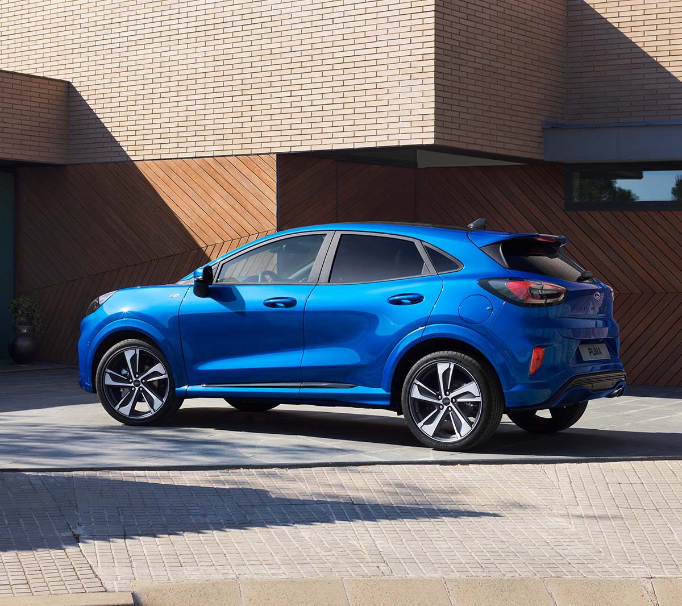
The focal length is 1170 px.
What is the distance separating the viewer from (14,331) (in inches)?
653

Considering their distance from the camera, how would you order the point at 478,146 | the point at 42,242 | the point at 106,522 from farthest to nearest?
the point at 42,242, the point at 478,146, the point at 106,522

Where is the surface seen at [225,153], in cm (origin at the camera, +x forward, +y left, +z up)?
(1455, 144, 187)

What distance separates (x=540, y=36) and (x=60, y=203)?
6918 mm

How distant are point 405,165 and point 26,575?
36.3ft

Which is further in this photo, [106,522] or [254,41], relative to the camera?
[254,41]

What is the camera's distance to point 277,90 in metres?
14.1

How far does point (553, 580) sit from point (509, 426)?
5.39m

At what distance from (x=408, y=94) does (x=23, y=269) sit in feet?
22.1

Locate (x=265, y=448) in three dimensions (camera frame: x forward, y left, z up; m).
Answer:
(9.09, 0.59, -1.13)

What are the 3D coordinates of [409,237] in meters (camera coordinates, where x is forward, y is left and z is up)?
(9.28, -0.54, 0.52)

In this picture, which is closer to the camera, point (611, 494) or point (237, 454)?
point (611, 494)

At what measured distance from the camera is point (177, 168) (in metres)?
15.0

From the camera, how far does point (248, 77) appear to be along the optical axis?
46.9ft

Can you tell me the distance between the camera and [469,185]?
15398 millimetres

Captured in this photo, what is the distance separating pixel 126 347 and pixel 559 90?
24.7ft

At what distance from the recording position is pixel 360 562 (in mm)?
5703

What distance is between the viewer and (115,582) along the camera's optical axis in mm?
5270

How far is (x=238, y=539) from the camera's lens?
6.18 metres

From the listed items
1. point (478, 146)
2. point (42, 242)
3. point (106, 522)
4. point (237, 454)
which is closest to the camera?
point (106, 522)

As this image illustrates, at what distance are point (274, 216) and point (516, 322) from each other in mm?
5922

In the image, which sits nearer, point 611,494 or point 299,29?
point 611,494

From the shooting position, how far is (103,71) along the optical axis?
15.7 metres
